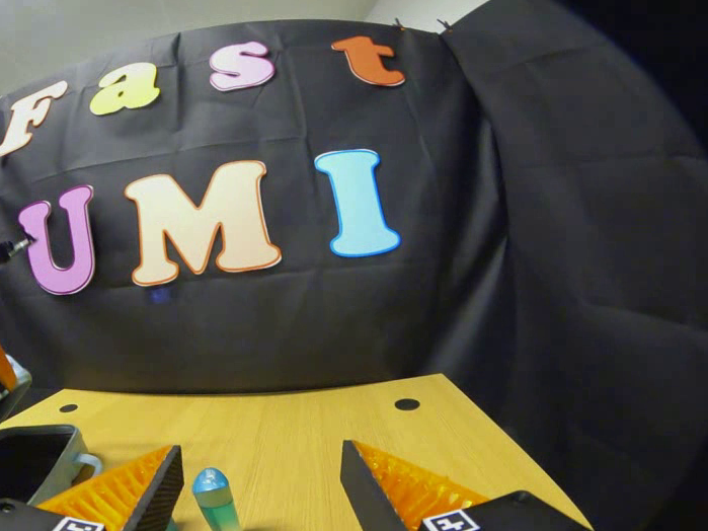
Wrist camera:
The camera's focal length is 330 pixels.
Input: Calculate the distance from pixel (297,462) to pixel (77,127).
Options: 46.2 in | 21.5 in
Output: 46.2 in
Input: Between pixel (77,281) and pixel (161,379), what's the distance?
Options: 64.9 in | 31.4 in | 15.2 in
Output: 15.2 in
Input: Need depth of pixel (77,127) from the camera.
Options: 47.4 in | 25.1 in
Output: 25.1 in
Input: Please report how much more distance separates the camera from pixel (161,379) than from pixel (332,432).
Options: 14.2 in | 23.3 in | 5.2 in | 8.6 in
Output: 5.2 in
Input: I want to know how far pixel (77,281) is from the camera.
Options: 24.0 in | 79.0 in | 53.1 in | 35.7 in
Output: 24.0 in
